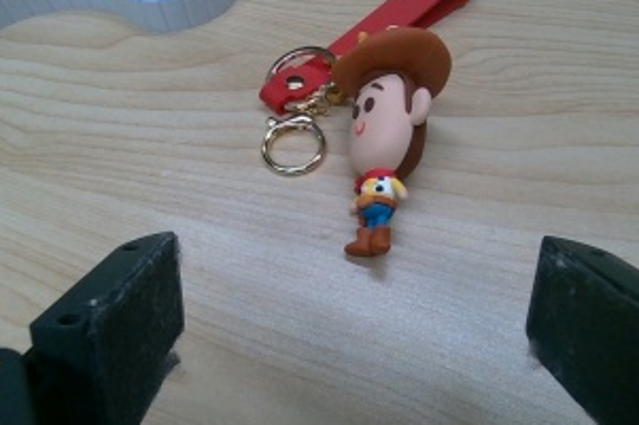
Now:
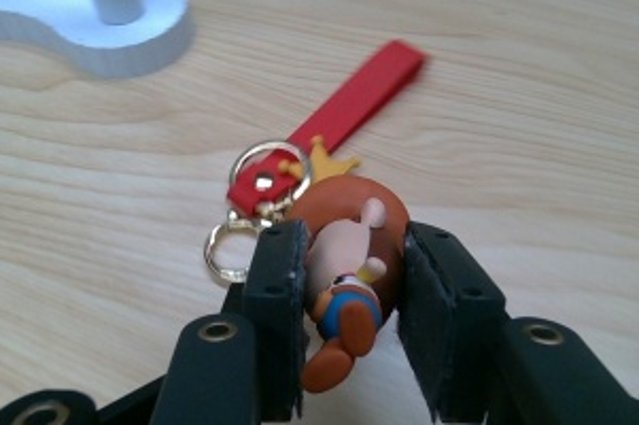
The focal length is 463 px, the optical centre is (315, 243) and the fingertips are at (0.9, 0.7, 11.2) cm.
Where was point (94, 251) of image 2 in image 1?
[166, 178]
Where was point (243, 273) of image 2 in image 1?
[299, 168]
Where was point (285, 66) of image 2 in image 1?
[329, 6]
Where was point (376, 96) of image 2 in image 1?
[429, 3]
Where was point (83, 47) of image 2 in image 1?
[141, 2]
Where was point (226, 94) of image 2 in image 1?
[274, 35]
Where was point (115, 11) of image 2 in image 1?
out of view
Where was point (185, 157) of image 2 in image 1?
[241, 92]
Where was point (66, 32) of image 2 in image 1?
out of view
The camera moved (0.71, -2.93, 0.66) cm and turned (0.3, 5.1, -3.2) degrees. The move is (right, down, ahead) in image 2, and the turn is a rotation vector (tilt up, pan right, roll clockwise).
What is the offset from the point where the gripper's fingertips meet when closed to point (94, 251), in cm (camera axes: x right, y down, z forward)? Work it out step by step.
Same point in image 1: (166, 178)
Lens distortion: small
Without the rotation = (166, 178) rotated by (-0.3, -5.1, 3.2) degrees = (123, 169)
Disparity in y = 169 − 251 = -82 px
Pixels from centre = 169 − 243 = -74 px
Depth = (focal length × move down − pixels from centre × move ahead) / disparity = (463 × (-2.93) − (-74) × 0.66) / (-82) = (-1356.59 − (-48.84)) / (-82) = -1307.75 / (-82) = 15.9 cm
Right of the camera = (x − centre x) × depth / focal length = (94 − 315) × 15.9 / 463 = -7.6 cm
Down from the camera = (y − centre y) × depth / focal length = (251 − 243) × 15.9 / 463 = 0.3 cm
Offset = (right, down, depth) − fingertips = (-7.6, 0.3, 15.9) − (0.9, 0.7, 11.2) = (-8.5, -0.4, 4.7) cm
Between the fingers? no
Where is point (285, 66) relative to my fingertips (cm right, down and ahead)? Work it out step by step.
Same point in image 1: (329, 6)
Lens distortion: small
Without the rotation = (329, 6) rotated by (-0.3, -5.1, 3.2) degrees = (301, 9)
Disparity in y = 9 − 66 = -57 px
Pixels from centre = 9 − 243 = -234 px
Depth = (focal length × move down − pixels from centre × move ahead) / disparity = (463 × (-2.93) − (-234) × 0.66) / (-57) = (-1356.59 − (-154.44)) / (-57) = -1202.15 / (-57) = 21.1 cm
Right of the camera = (x − centre x) × depth / focal length = (285 − 315) × 21.1 / 463 = -1.4 cm
Down from the camera = (y − centre y) × depth / focal length = (66 − 243) × 21.1 / 463 = -8.1 cm
Offset = (right, down, depth) − fingertips = (-1.4, -8.1, 21.1) − (0.9, 0.7, 11.2) = (-2.3, -8.8, 9.9) cm
Between the fingers? no
